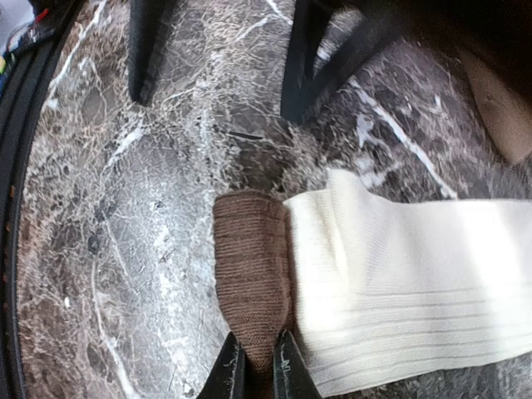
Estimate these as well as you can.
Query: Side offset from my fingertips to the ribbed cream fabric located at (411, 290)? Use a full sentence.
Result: The lateral shift required before the jaws line up with the ribbed cream fabric is 59 millimeters to the right.
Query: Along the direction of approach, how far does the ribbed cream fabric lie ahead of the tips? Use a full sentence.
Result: Depth-wise, along the approach, the ribbed cream fabric lies in front of the fingers by 10 millimeters.
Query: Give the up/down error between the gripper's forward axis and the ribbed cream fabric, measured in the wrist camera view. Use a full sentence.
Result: From the hand camera's perspective, the ribbed cream fabric is offset from the gripper centerline by 14 millimeters up.
